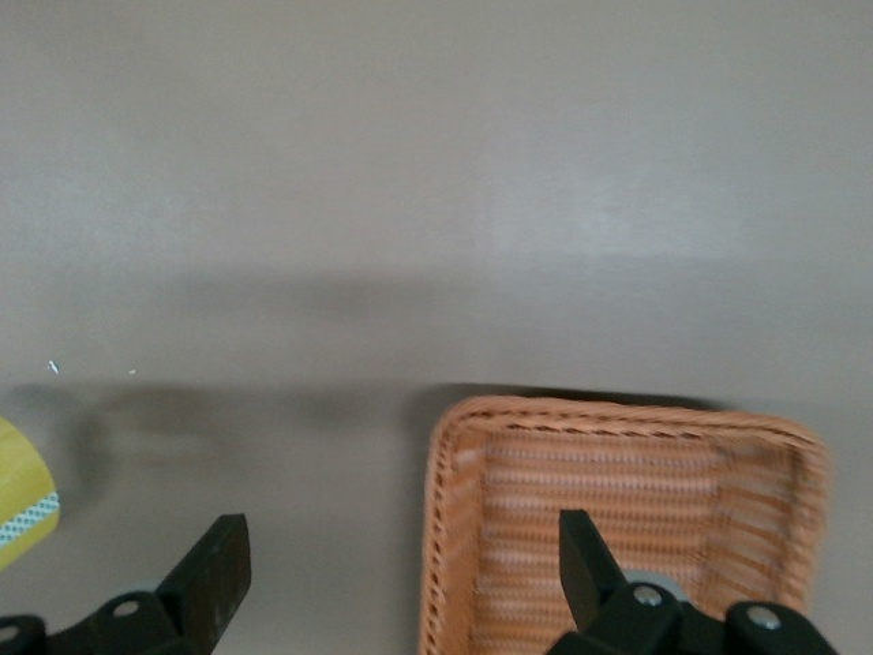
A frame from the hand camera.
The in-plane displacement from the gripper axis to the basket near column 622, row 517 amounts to 149 mm right and 106 mm down.
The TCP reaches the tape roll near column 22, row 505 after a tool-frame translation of 220 mm left, 53 mm down and 124 mm forward.
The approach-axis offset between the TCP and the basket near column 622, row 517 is 214 mm.
